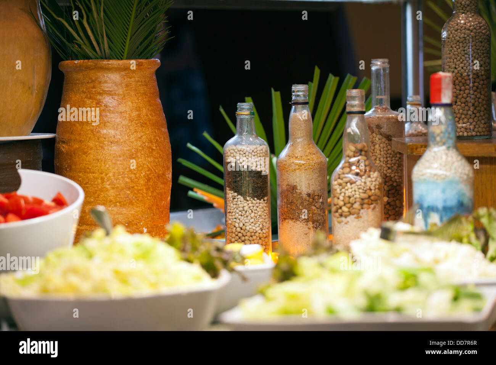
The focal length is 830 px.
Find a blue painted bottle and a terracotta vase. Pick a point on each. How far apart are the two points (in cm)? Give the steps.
Blue painted bottle: at (441, 163), depth ≈ 129.9 cm
Terracotta vase: at (116, 141), depth ≈ 154.9 cm
Difference in the image plane ≈ 55.2 cm
Depth difference = 154.9 - 129.9 = 25.0 cm
Straight-line distance = √(difference in the image plane² + depth difference²) = √(55.2² + 25.0²) = 60.6 cm
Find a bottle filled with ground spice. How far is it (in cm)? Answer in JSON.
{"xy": [300, 181], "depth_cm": 151.5}
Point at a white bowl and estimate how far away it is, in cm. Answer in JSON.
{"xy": [122, 312], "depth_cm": 110.0}
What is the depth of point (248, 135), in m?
1.55
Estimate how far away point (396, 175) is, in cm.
162.4
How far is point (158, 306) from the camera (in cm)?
110.8
